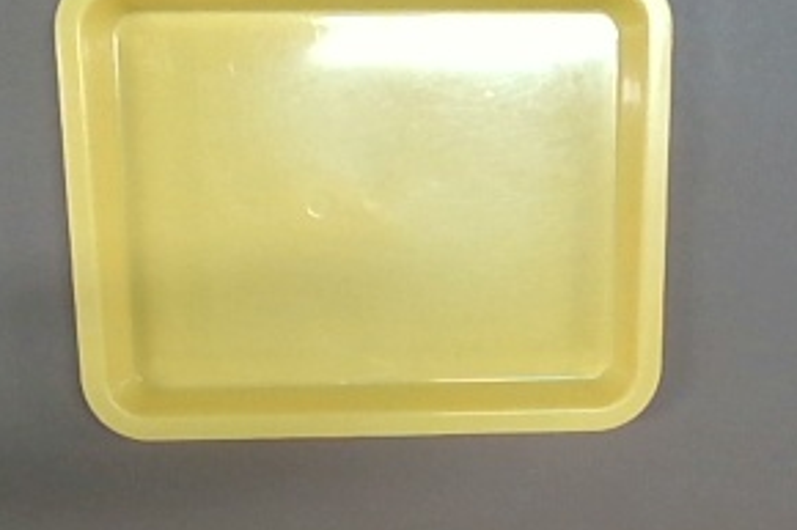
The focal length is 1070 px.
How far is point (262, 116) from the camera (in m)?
0.60
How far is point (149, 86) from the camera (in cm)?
59.9
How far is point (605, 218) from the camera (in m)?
0.62
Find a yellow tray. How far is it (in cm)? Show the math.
Position in the image: (369, 182)
Edge pixels: (71, 201), (664, 197)
Size in pixels = sqrt((664 - 71)**2 + (201 - 197)**2) = 593 px
Physical size ~ 32.9 cm
Distance from the camera = focal length * physical size / size in pixels = 1070 * 32.9 / 593 = 59.4 cm
